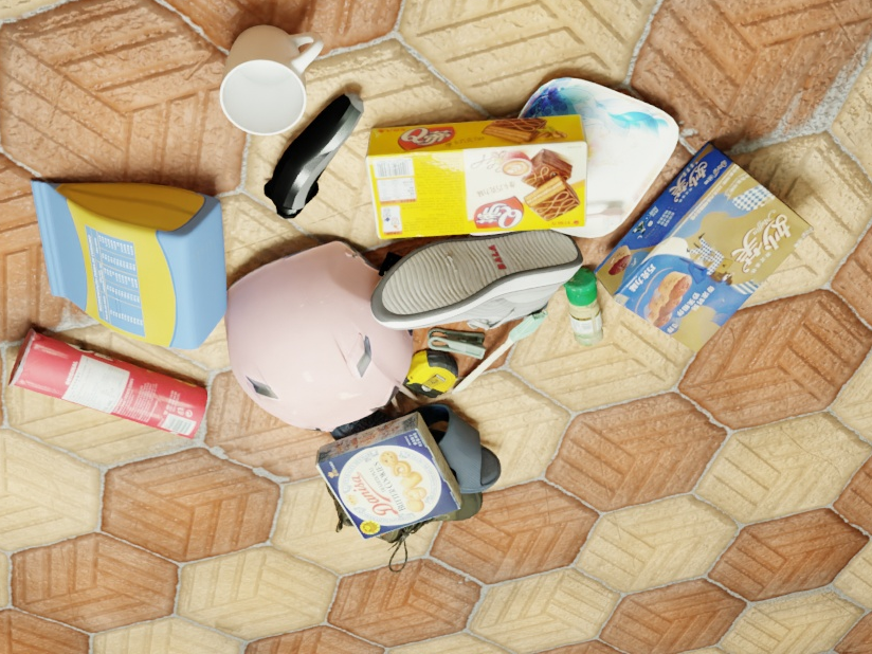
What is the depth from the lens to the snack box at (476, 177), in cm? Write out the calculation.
Edges: (370, 185), (587, 170)
Physical size parallel to the image plane ≈ 23.4 cm
Size in pixels = √((587 − 370)² + (185 − 170)²) = 218 px
Focal length ≈ 970 px
Distance = focal length × physical size ÷ size in pixels = 970 × 23.4 ÷ 218 = 104.1 cm
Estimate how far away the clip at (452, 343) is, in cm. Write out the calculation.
Edges: (426, 340), (484, 347)
Physical size parallel to the image plane ≈ 7.6 cm
Size in pixels = √((484 − 426)² + (347 − 340)²) = 58 px
Distance = focal length × physical size ÷ size in pixels = 970 × 7.6 ÷ 58 = 127.1 cm
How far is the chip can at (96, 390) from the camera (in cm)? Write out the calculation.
Edges: (18, 355), (203, 418)
Physical size parallel to the image plane ≈ 24.4 cm
Size in pixels = √((203 − 18)² + (418 − 355)²) = 195 px
Distance = focal length × physical size ÷ size in pixels = 970 × 24.4 ÷ 195 = 121.4 cm
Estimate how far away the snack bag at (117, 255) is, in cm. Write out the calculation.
Edges: (45, 262), (224, 262)
Physical size parallel to the image plane ≈ 19.8 cm
Size in pixels = 224 − 45 = 179 px
Distance = focal length × physical size ÷ size in pixels = 970 × 19.8 ÷ 179 = 107.3 cm
